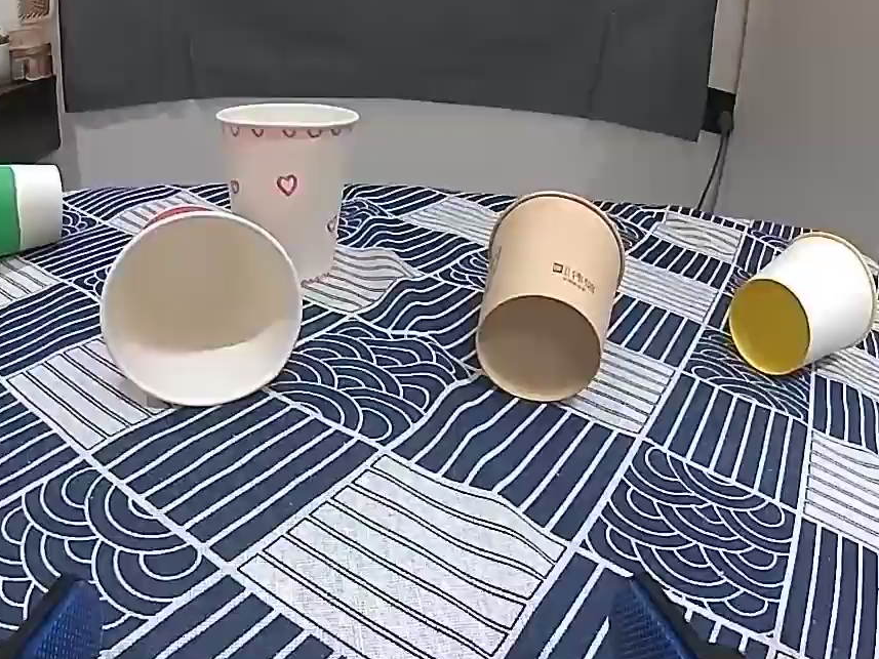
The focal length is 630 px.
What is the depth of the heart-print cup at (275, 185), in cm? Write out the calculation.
Actual size ~ 5.8 cm
Endpoints: (227, 177), (340, 197)
Size in pixels = sqrt((340 - 227)**2 + (197 - 177)**2) = 115 px
Distance from the camera = focal length * actual size / size in pixels = 630 * 5.8 / 115 = 31.8 cm
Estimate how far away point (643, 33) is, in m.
0.881
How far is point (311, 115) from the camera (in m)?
0.327
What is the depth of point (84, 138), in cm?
96.5
